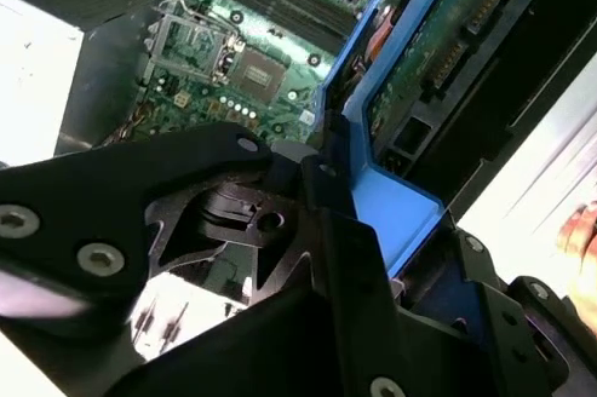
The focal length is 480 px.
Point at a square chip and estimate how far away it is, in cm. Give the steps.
Location: (259, 75)
Endpoints: (237, 63), (279, 87)
Size in pixels = √((279 − 237)² + (87 − 63)²) = 48 px
Physical size ≈ 4.2 cm
Depth = focal length × physical size ÷ size in pixels = 480 × 4.2 ÷ 48 = 42.0 cm
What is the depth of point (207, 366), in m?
0.065
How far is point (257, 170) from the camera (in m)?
0.105
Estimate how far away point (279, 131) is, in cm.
45.9
